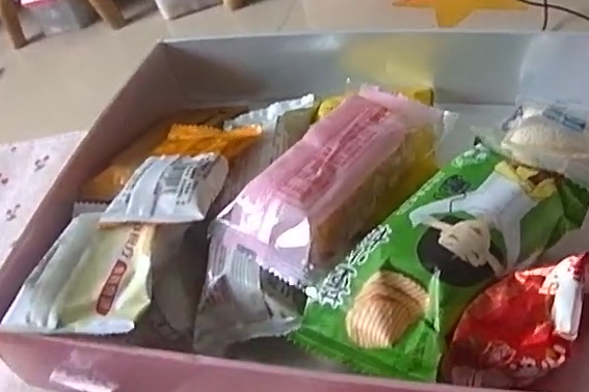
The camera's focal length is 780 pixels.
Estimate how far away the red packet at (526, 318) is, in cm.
25.8
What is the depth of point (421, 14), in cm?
102.5
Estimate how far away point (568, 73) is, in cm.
34.5
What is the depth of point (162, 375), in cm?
26.0
